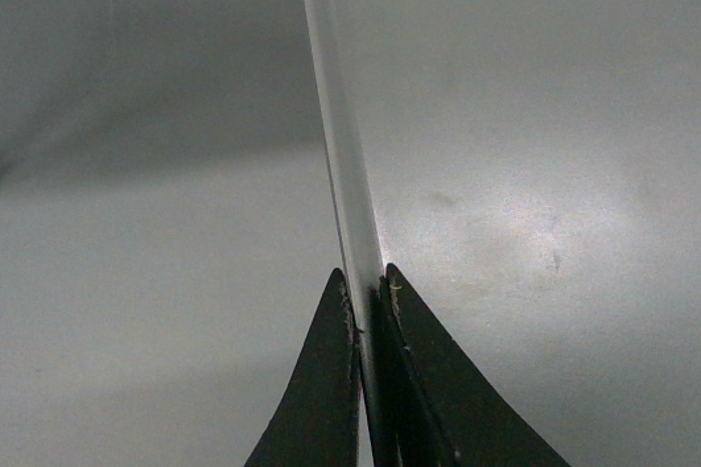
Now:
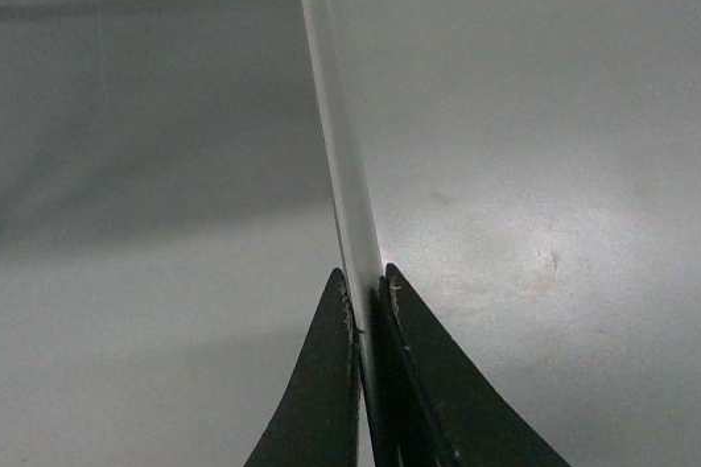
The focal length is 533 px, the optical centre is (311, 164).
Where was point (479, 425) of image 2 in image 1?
on the gripper
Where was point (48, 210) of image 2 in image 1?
[59, 148]
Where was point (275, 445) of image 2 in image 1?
on the gripper
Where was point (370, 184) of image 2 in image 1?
moved
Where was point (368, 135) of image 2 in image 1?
moved
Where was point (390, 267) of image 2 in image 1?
on the gripper
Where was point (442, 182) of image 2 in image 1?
moved
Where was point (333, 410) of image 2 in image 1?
on the gripper
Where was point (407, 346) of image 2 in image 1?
on the gripper
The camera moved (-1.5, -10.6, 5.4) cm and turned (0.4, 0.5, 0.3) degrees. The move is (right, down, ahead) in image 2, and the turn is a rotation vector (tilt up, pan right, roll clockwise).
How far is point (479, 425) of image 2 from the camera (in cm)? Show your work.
Match in image 1: it moves with the camera, so can't triangulate
Depth ~ 6.2 cm
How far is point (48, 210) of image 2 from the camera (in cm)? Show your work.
Match in image 1: (59, 148)
Lens distortion: small
Without the rotation = (59, 148) rotated by (-0.4, -0.5, -0.3) degrees = (53, 153)
Disparity in y = 153 - 210 = -57 px
Pixels from centre = 153 - 164 = -11 px
Depth = (focal length * move down - pixels from centre * move ahead) / disparity = (533 * (-10.6) - (-11) * 5.4) / (-57) = (-5649.8 - (-59.4)) / (-57) = -5590.4 / (-57) = 98.1 cm
